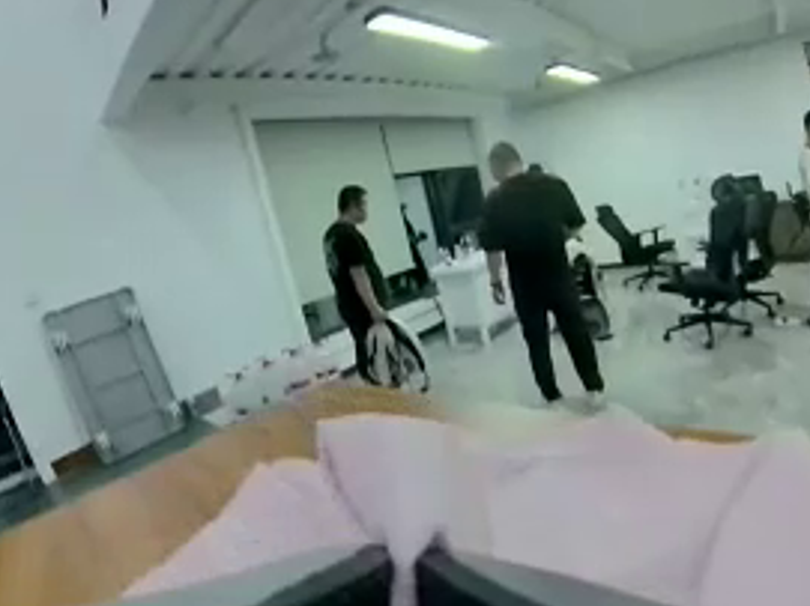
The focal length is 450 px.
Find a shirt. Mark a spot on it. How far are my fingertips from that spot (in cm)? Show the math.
Where the fingertips would meet: pixel (380, 541), depth ≈ 10.7 cm
Shirt: pixel (533, 213), depth ≈ 235.7 cm
Forward = object depth - fingertip depth = 235.7 - 10.7 = 225.0 cm
Right of the fingertips ≈ 69.1 cm
Down from the fingertips ≈ -68.8 cm
Total distance = √(forward² + right² + down²) = √(225.0² + 69.1² + (-68.8)²) = 245.2 cm
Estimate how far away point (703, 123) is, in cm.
452.1
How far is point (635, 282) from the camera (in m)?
4.976
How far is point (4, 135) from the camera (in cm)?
231.8
